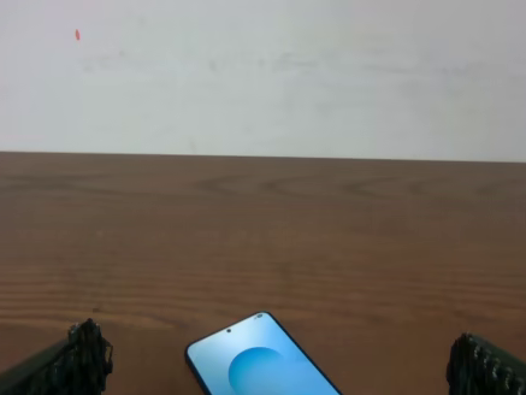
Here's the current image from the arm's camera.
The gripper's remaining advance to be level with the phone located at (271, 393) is 11.3 cm.
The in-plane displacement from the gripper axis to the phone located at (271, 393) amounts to 0.4 cm to the left and 14.9 cm down.
